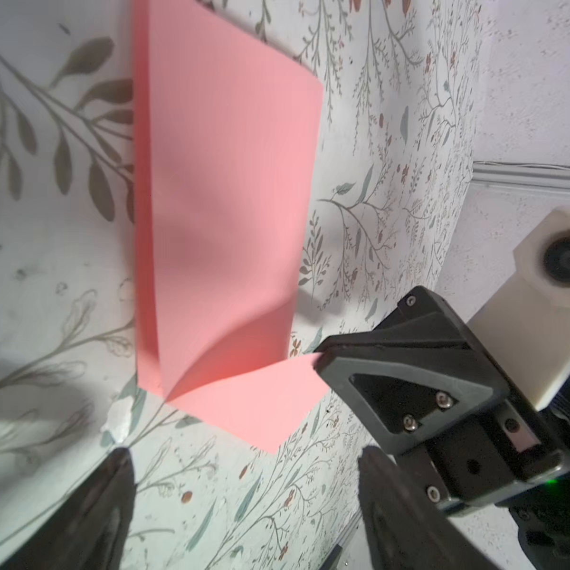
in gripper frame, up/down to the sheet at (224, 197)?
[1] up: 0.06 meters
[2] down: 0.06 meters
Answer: [1]
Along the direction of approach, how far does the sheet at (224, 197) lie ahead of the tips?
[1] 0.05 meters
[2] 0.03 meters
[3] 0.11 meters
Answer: [1]
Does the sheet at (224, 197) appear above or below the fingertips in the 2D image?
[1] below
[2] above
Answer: [2]
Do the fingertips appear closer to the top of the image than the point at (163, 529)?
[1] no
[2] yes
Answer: [2]
